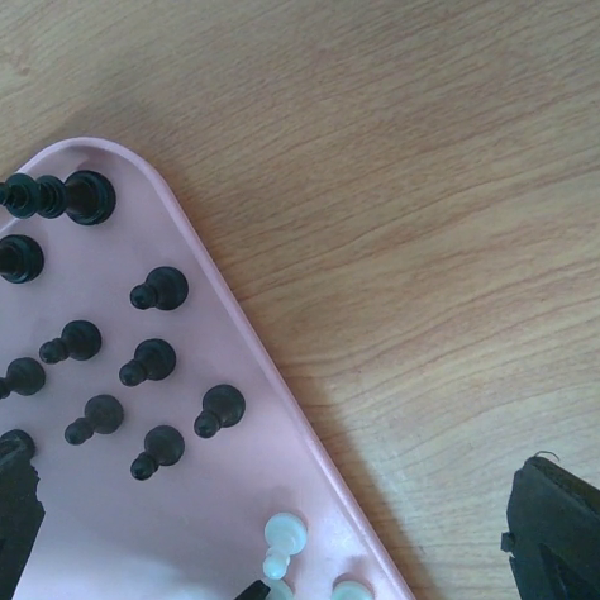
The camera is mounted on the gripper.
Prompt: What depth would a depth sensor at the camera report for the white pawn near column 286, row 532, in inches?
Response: 7.1 inches

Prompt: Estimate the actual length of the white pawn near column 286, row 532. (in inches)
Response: 0.8 inches

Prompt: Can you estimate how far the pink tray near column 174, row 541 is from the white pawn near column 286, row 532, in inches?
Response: 2.0 inches

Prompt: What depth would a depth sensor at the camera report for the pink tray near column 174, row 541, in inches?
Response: 7.9 inches

